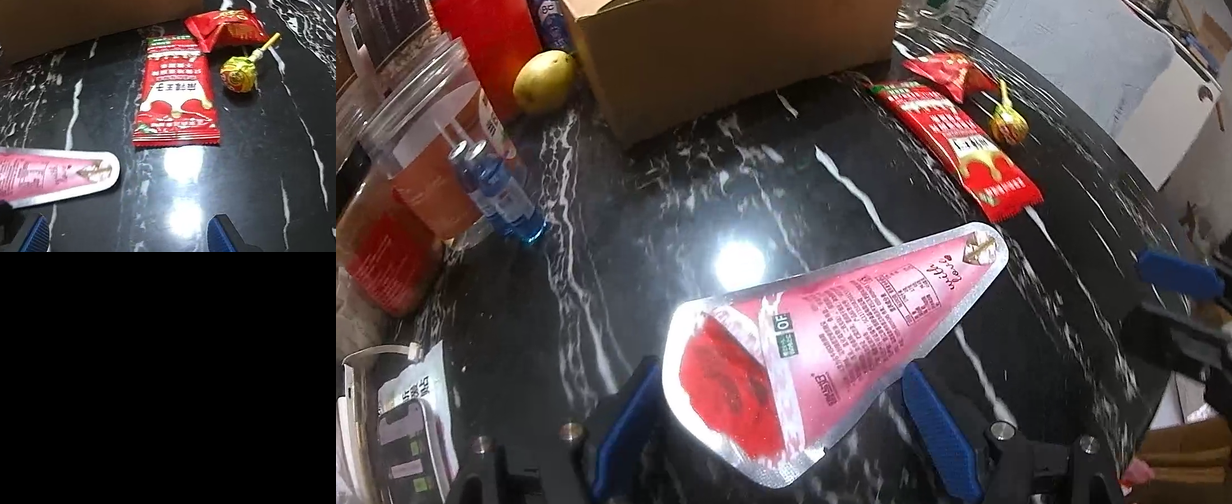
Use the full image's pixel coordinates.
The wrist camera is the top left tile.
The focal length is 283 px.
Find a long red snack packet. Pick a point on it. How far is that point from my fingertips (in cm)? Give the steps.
Where the fingertips would meet: pixel (131, 219), depth ~ 12.9 cm
Long red snack packet: pixel (175, 90), depth ~ 21.3 cm
Ahead = object depth - fingertip depth = 21.3 - 12.9 = 8.4 cm
Right of the fingertips ~ 3.4 cm
Down from the fingertips ~ -7.6 cm
Straight-line distance = sqrt(ahead**2 + right**2 + down**2) = sqrt(8.4**2 + 3.4**2 + (-7.6)**2) = 11.8 cm
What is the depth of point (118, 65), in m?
0.262
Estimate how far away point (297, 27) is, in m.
0.247
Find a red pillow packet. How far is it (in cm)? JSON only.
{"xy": [226, 25], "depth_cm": 22.3}
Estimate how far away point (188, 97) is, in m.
0.207
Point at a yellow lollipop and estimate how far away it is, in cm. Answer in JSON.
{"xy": [239, 74], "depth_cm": 19.3}
